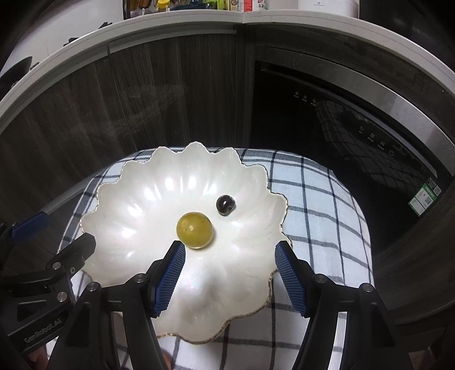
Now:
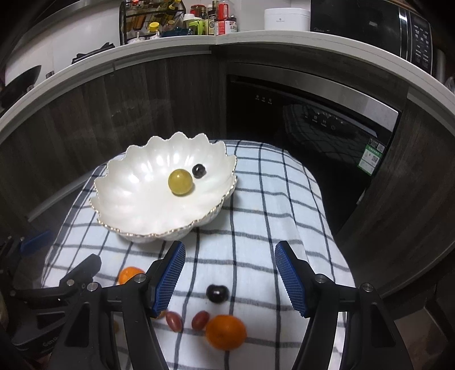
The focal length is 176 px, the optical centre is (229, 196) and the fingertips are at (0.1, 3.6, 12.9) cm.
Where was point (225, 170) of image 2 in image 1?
[266, 212]
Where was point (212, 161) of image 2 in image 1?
[246, 193]
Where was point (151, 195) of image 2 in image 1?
[157, 239]
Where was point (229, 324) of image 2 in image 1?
out of view
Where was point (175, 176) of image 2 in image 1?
[187, 227]
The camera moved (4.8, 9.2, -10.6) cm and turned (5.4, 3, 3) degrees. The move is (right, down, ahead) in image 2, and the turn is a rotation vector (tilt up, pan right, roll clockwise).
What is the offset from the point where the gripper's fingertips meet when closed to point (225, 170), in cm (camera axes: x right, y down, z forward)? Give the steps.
Match in image 1: (266, 212)
Lens distortion: small
Corrected for the turn = (266, 212) rotated by (-5.4, -3, -3) degrees = (258, 227)
Shift in y = 227 - 170 = 57 px
Pixels from centre = 227 - 196 = 31 px
Depth = (focal length × move down - pixels from centre × move ahead) / shift = (176 × 9.2 - 31 × (-10.6)) / 57 = (1619.2 - (-328.6)) / 57 = 1947.8 / 57 = 34.2 cm
Right of the camera = (x - centre x) × depth / focal length = (225 - 229) × 34.2 / 176 = -0.8 cm
Down from the camera = (y - centre y) × depth / focal length = (170 - 196) × 34.2 / 176 = -5.1 cm
Offset = (right, down, depth) - fingertips = (-0.8, -5.1, 34.2) - (0.1, 3.6, 12.9) = (-0.9, -8.7, 21.3) cm
Between the fingers? no
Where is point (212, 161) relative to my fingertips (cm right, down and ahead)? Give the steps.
Match in image 1: (246, 193)
Lens distortion: small
Corrected for the turn = (246, 193) rotated by (-5.4, -3, -3) degrees = (237, 209)
Shift in y = 209 - 161 = 48 px
Pixels from centre = 209 - 196 = 13 px
Depth = (focal length × move down - pixels from centre × move ahead) / shift = (176 × 9.2 - 13 × (-10.6)) / 48 = (1619.2 - (-137.8)) / 48 = 1757 / 48 = 36.6 cm
Right of the camera = (x - centre x) × depth / focal length = (212 - 229) × 36.6 / 176 = -3.5 cm
Down from the camera = (y - centre y) × depth / focal length = (161 - 196) × 36.6 / 176 = -7.3 cm
Offset = (right, down, depth) - fingertips = (-3.5, -7.3, 36.6) - (0.1, 3.6, 12.9) = (-3.6, -10.9, 23.7) cm
Between the fingers? no
